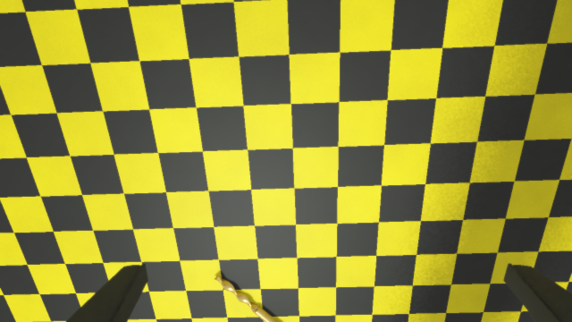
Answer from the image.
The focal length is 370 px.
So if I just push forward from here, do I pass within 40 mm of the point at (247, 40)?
No.

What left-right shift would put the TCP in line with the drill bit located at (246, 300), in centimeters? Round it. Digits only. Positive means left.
+4

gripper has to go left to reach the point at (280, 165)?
Yes.

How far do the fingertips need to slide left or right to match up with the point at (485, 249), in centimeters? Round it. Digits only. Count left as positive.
-11

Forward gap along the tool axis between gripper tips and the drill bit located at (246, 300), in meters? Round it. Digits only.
0.11

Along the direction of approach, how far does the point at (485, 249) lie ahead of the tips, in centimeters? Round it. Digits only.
11

